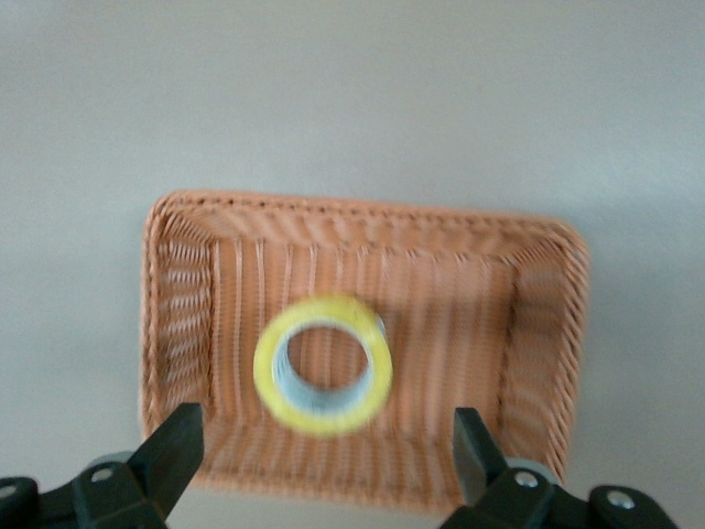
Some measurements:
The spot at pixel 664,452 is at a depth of 39.1 cm.
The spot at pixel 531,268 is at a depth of 35.9 cm.
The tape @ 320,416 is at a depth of 35.5 cm.
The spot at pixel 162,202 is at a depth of 33.6 cm.
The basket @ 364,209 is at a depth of 32.6 cm.
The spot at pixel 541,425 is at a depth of 34.7 cm.
